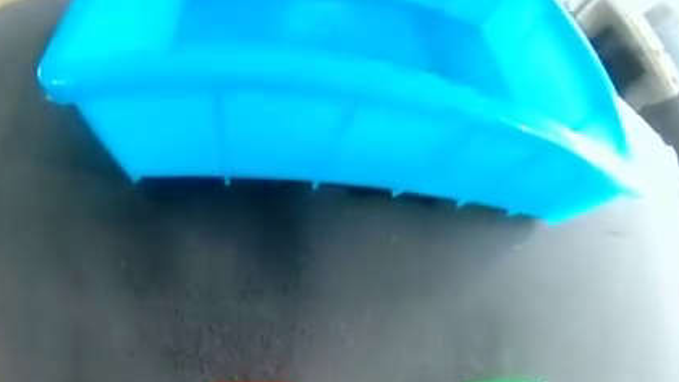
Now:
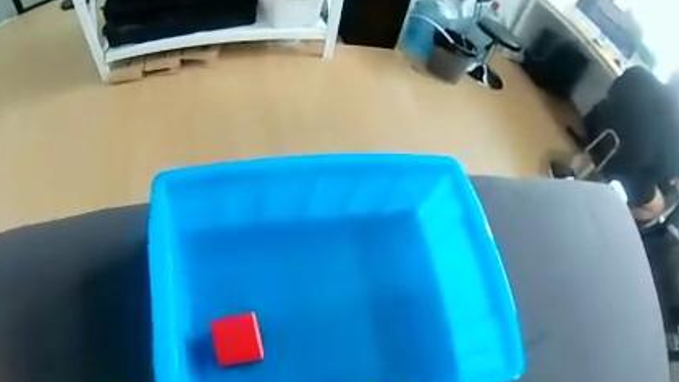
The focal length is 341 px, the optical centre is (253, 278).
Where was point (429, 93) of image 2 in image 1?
hidden
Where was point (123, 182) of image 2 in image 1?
hidden
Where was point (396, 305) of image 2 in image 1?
hidden
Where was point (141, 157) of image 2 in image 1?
hidden
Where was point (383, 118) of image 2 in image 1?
hidden
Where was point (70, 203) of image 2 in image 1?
hidden
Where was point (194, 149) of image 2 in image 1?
hidden
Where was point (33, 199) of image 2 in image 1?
hidden
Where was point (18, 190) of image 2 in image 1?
hidden
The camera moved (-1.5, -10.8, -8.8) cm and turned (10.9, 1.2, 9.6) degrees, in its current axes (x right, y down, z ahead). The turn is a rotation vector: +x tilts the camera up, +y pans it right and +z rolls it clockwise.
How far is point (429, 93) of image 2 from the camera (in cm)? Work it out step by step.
In image 1: hidden, so can't triangulate
Depth by eye: about 136.9 cm
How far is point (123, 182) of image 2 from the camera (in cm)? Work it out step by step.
In image 1: hidden, so can't triangulate
Depth by eye: about 115.4 cm
